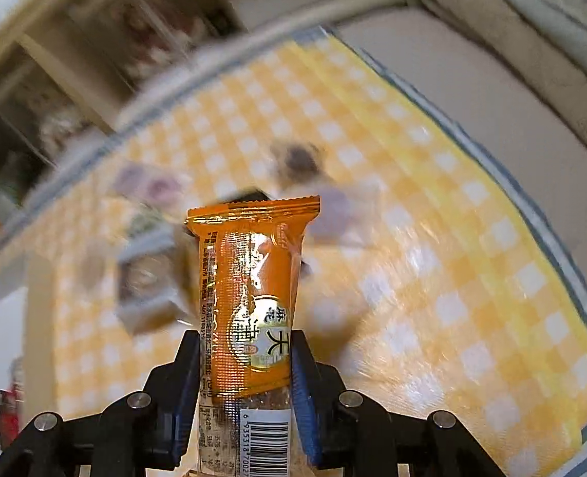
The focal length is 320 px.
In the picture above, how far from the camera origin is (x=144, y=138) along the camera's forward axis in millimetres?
377

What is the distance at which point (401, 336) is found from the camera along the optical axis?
191 millimetres

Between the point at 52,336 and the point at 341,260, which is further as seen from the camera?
the point at 52,336

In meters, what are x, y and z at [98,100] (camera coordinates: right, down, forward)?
(-0.302, -0.232, 0.406)

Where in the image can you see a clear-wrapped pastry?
(145, 288)

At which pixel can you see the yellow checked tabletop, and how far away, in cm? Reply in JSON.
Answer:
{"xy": [443, 291], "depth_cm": 19.5}

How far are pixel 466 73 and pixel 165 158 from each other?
37.8 centimetres

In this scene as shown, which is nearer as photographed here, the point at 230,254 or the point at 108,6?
the point at 230,254

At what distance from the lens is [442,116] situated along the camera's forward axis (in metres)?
0.275

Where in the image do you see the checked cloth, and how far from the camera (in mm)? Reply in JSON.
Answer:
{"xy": [428, 250], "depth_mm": 210}

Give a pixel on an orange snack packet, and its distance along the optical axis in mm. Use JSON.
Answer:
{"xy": [253, 311], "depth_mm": 104}

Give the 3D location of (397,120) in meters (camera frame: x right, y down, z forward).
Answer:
(0.101, -0.111, 0.275)

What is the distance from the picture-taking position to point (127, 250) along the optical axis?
26.2 cm

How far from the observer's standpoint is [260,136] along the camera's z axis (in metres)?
0.317

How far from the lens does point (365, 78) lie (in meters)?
0.315

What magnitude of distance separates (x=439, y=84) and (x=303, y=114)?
0.163m

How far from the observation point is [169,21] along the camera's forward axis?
39.0 cm

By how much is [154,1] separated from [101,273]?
1.360 ft

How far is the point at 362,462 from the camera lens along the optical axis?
0.054m

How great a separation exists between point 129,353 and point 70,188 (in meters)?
0.315

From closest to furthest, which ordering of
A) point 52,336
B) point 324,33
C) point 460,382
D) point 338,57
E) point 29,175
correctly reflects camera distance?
1. point 460,382
2. point 52,336
3. point 338,57
4. point 324,33
5. point 29,175
